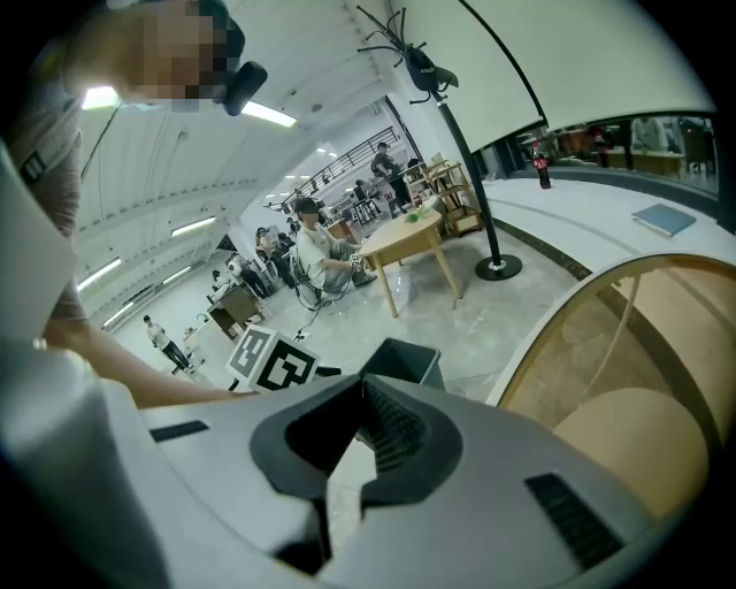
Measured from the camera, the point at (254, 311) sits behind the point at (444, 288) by 1.8 m.
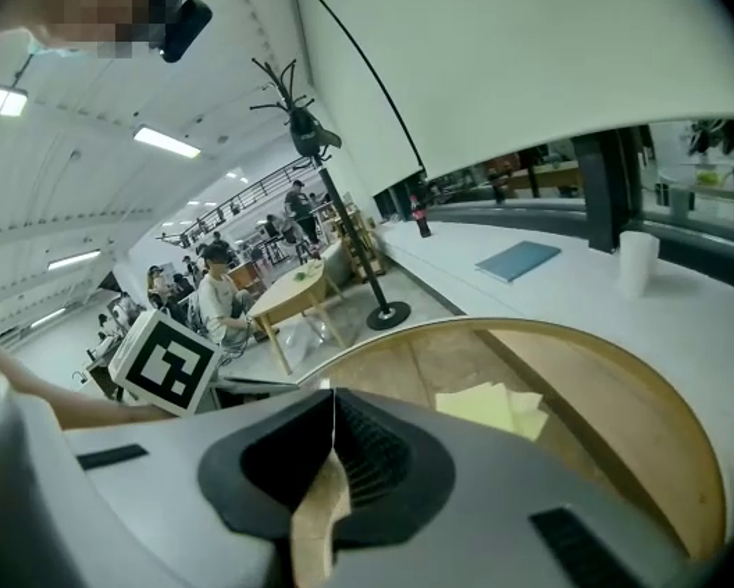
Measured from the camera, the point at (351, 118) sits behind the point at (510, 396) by 1.4 m.
